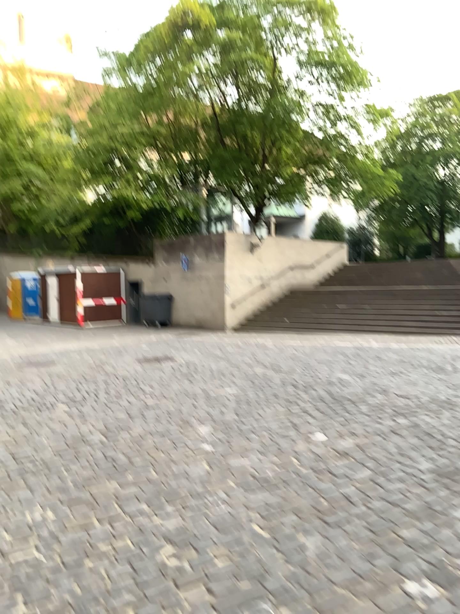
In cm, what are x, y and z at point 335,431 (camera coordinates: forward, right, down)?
(471, 96, 116)

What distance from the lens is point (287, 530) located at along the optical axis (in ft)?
9.57

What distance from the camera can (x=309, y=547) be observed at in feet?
8.98

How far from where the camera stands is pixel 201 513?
10.3ft

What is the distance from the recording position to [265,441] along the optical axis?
4492 mm

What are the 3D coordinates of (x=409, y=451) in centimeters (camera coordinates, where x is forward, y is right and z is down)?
(410, 143, 117)

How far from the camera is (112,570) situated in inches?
101

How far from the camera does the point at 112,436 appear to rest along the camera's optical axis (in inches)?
188

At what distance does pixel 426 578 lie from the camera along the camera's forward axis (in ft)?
7.94

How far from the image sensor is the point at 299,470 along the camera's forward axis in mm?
3801

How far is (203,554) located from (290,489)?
952 millimetres

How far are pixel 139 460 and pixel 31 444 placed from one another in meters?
1.22

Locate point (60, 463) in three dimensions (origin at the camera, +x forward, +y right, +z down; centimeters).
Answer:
(416, -139, 128)

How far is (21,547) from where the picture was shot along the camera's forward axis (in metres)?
2.84
